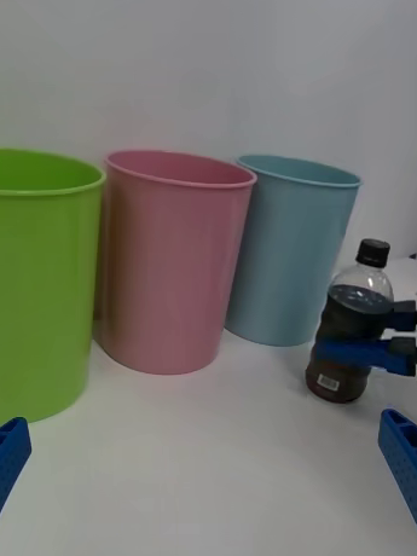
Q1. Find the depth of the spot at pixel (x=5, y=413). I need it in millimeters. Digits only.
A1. 396

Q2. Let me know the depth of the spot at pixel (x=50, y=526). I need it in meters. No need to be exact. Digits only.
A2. 0.32

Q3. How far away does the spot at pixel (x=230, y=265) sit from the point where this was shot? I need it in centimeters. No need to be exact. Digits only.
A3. 49

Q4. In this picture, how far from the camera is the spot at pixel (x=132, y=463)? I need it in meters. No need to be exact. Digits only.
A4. 0.38

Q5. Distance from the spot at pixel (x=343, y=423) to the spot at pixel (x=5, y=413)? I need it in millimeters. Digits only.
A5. 314

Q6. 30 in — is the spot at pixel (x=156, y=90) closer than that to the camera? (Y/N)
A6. Y

